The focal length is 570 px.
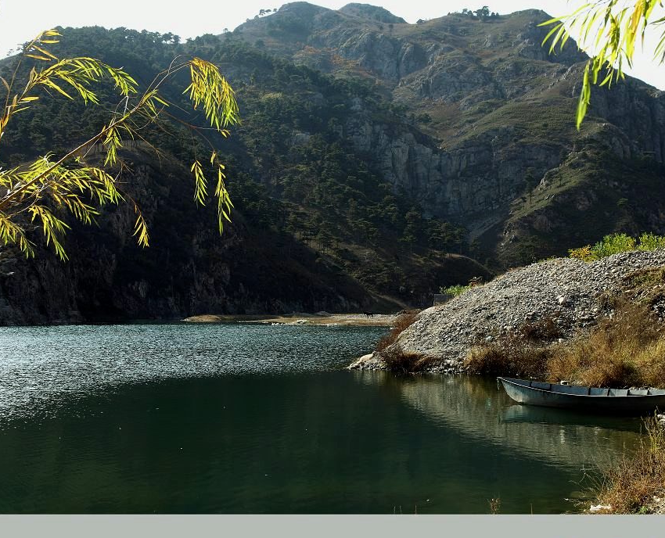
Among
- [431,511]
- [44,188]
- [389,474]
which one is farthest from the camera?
[389,474]

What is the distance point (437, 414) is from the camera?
79.0 ft

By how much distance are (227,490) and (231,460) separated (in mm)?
3067

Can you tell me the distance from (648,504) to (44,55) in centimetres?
1308

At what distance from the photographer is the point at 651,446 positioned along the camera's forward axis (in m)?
16.8

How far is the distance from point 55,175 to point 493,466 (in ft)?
45.6

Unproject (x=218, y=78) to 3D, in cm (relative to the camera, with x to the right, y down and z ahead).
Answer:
(-147, -246, 748)

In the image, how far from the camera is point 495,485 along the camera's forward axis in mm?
14594

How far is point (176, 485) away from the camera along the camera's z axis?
48.9 feet

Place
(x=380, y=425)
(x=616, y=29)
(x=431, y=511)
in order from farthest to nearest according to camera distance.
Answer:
(x=380, y=425) > (x=431, y=511) > (x=616, y=29)

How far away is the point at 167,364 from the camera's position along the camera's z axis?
1631 inches

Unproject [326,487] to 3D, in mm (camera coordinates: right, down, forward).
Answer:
(-153, 5655, 14674)

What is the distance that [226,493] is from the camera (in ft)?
47.0

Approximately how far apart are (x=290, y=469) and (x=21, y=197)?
11.6 m

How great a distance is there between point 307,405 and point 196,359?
20903mm

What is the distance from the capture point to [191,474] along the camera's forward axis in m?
16.0

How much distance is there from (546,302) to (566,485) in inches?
835

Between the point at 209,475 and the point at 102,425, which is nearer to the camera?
the point at 209,475

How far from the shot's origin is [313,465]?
55.0 feet

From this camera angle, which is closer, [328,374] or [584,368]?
[584,368]

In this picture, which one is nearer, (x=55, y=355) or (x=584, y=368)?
(x=584, y=368)

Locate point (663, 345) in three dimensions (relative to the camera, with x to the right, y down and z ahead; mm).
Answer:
(14873, 3437, 25675)

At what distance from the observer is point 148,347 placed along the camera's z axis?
5340 centimetres
